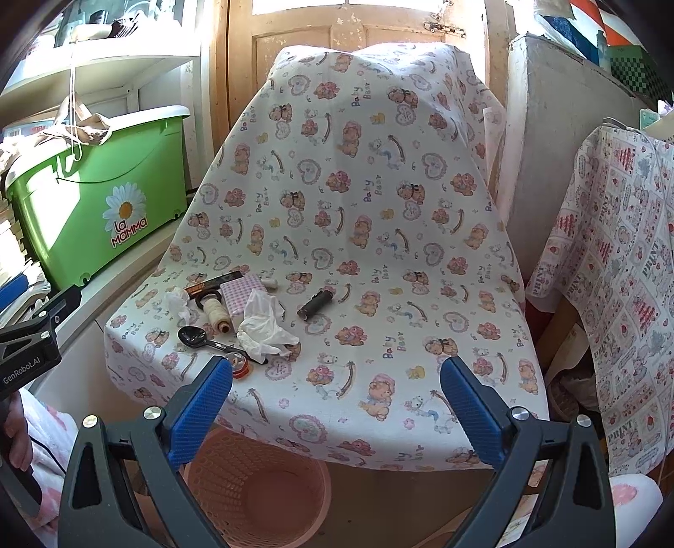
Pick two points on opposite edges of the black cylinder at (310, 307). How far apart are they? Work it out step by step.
Actual size ≈ 5.1 cm
Edges: (299, 317), (331, 291)
Apparent size = sqrt((331 - 299)^2 + (317 - 291)^2) = 41 px
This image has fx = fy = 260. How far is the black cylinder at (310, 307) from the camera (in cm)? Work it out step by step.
Depth = focal length * actual size / apparent size = 260 * 5.1 / 41 = 32.3 cm
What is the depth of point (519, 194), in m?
0.383
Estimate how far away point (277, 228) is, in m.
0.379
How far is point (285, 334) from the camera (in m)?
0.246
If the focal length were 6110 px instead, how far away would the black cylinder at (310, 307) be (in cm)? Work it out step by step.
Depth = focal length * actual size / apparent size = 6110 * 5.1 / 41 = 760.0 cm
